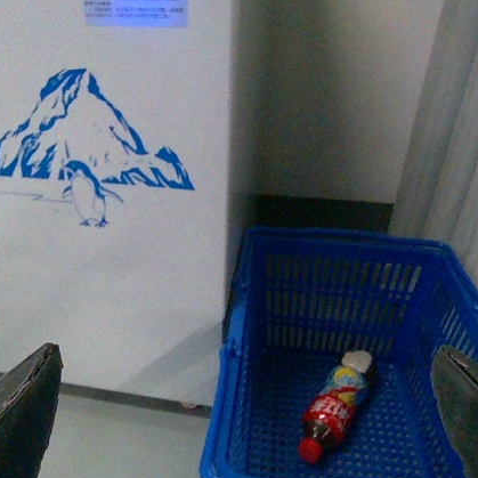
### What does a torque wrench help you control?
How tightly a fastener is turned

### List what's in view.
In view are a blue crate, a bottle with a red cap, a white panel with a mountain and penguin drawing, a blue label with writing, and dark gripper fingers at the edges.

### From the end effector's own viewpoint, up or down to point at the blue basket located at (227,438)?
down

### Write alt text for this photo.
A bottle with a red cap lies in a blue crate beside a white panel printed with a penguin and mountains.

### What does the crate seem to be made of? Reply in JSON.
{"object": "crate", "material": "plastic"}

